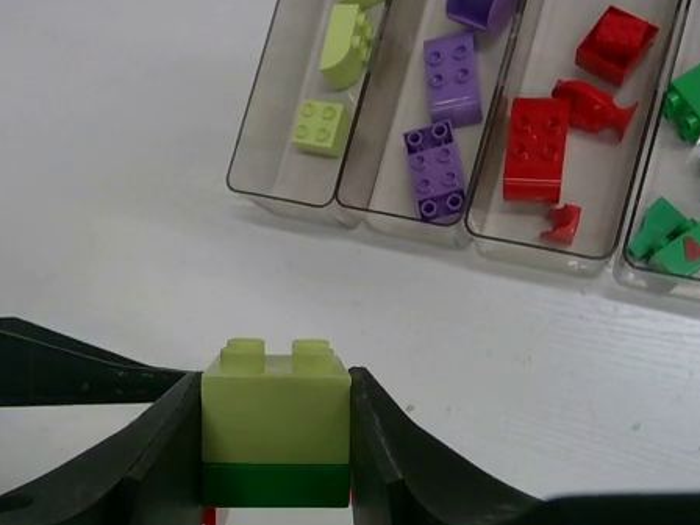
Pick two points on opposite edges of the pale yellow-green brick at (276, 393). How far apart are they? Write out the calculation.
Actual size ~ 2.5 cm
Edge pixels: (276, 355), (276, 463)
Size in the image = 463 - 355 = 108 px
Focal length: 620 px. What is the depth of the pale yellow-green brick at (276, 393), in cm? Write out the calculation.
Depth = focal length * actual size / size in the image = 620 * 2.5 / 108 = 14.4 cm
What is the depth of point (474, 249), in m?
0.396
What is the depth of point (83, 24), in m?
0.555
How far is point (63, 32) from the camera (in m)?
0.564
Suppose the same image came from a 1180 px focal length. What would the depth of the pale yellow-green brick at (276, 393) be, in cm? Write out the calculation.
Depth = focal length * actual size / size in the image = 1180 * 2.5 / 108 = 27.3 cm
